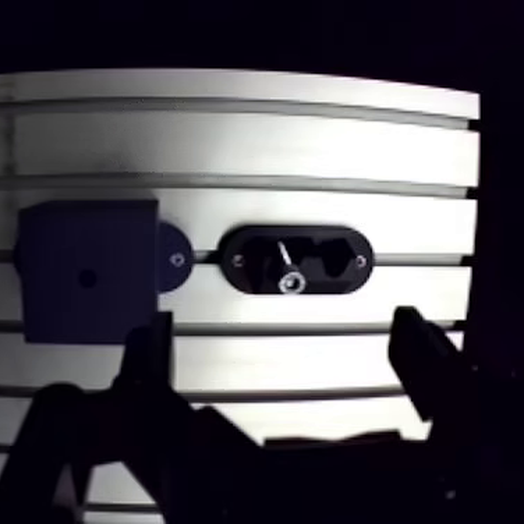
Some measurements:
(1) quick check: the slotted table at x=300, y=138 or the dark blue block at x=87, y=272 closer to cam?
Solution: The dark blue block
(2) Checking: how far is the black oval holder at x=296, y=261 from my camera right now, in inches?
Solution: 12.5 in
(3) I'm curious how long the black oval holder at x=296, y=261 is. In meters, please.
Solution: 0.112 m
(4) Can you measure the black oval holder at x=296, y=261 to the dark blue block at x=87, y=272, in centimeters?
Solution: 12.3 cm
